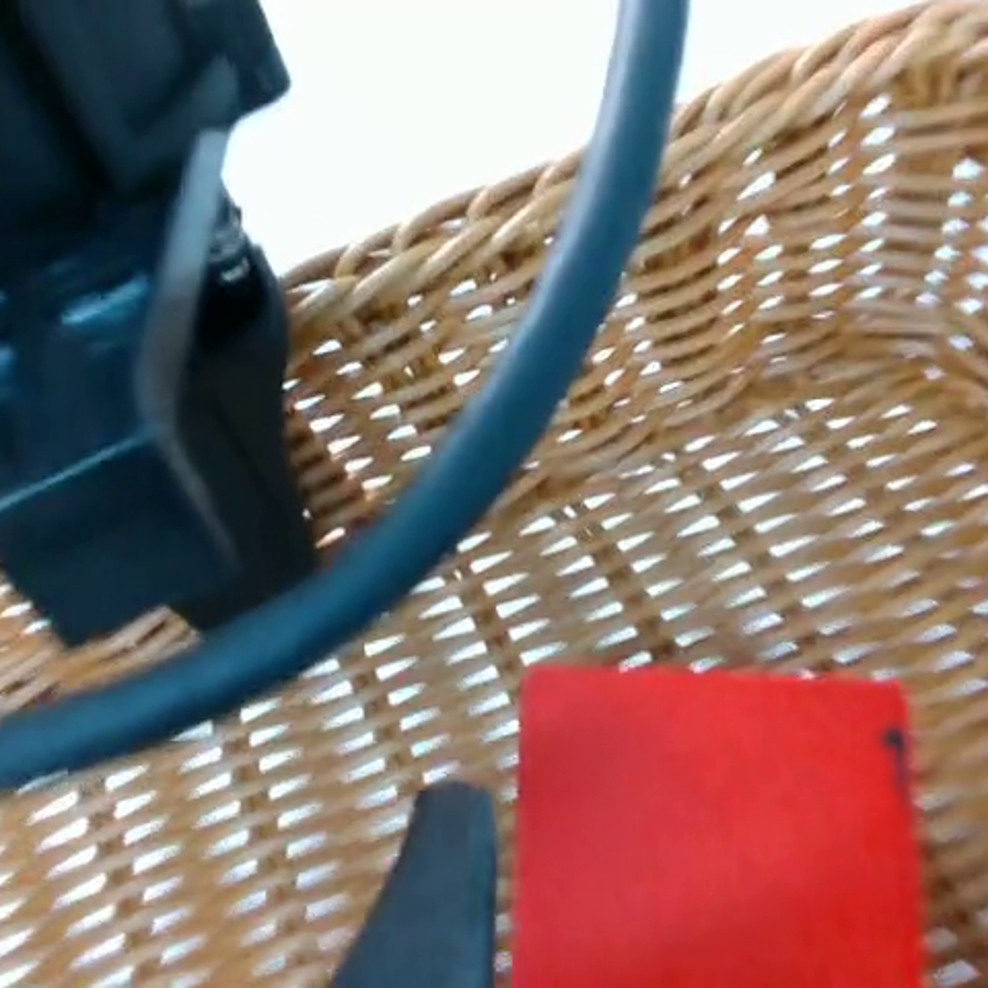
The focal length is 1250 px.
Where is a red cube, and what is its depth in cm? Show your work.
Pixel: (719, 826)
Edges: (519, 827), (919, 827)
Size in pixels = 919 - 519 = 400 px
Actual size ≈ 5.1 cm
Distance = focal length × actual size / size in pixels = 1250 × 5.1 / 400 = 15.9 cm
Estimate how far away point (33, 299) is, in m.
0.14
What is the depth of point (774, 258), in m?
0.24
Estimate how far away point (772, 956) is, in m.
0.16
